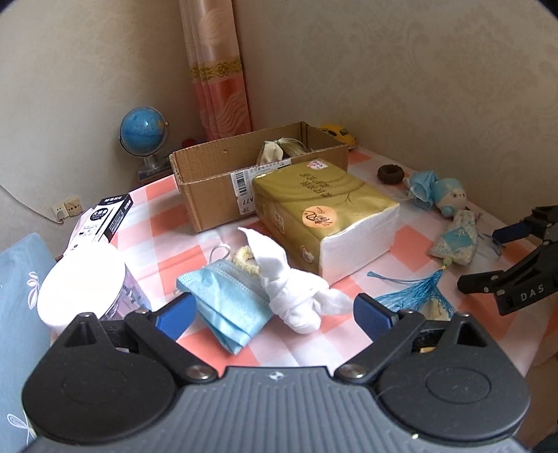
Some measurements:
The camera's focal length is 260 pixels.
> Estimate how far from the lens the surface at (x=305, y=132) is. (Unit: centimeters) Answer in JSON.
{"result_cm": 41.5}
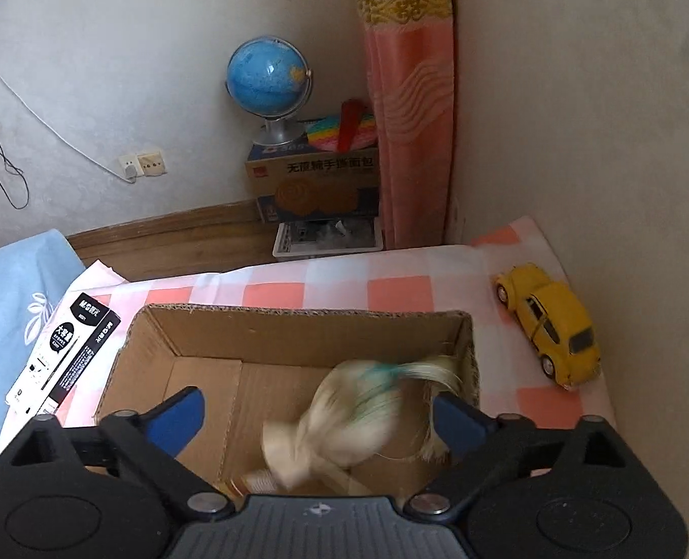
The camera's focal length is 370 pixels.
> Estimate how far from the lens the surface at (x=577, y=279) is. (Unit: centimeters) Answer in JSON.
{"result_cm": 29.6}
